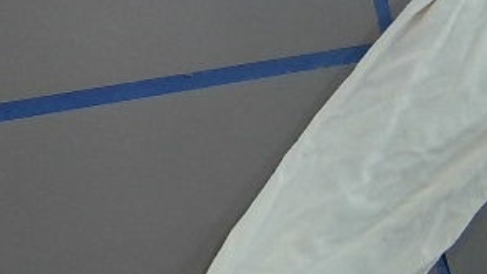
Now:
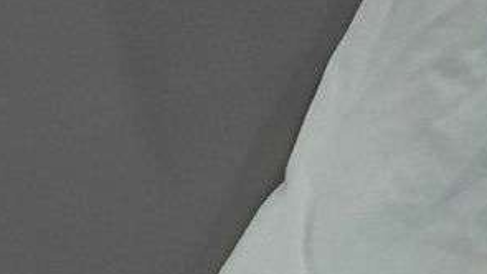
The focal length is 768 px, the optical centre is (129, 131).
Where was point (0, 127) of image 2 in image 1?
[27, 241]
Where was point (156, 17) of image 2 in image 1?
[115, 189]
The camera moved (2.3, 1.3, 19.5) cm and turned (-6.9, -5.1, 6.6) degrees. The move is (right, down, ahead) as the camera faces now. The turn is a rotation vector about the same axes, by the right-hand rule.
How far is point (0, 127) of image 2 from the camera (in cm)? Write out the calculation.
Same point in image 1: (27, 241)
Lens distortion: small
Without the rotation = (27, 241) rotated by (6.9, 5.1, -6.6) degrees = (104, 154)
Shift in x = 104 - 0 = 104 px
Pixels from centre = 104 - 129 = -25 px
Depth = (focal length * move right - pixels from centre * move ahead) / shift = (768 * 2.3 - (-25) * 19.5) / 104 = (1766.4 - (-487.5)) / 104 = 2253.9 / 104 = 21.7 cm
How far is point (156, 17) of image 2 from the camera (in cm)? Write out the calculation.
Same point in image 1: (115, 189)
Lens distortion: small
Without the rotation = (115, 189) rotated by (6.9, 5.1, -6.6) degrees = (185, 94)
Shift in y = 94 - 17 = 77 px
Pixels from centre = 94 - 131 = -37 px
Depth = (focal length * move down - pixels from centre * move ahead) / shift = (768 * 1.3 - (-37) * 19.5) / 77 = (998.4 - (-721.5)) / 77 = 1719.9 / 77 = 22.3 cm
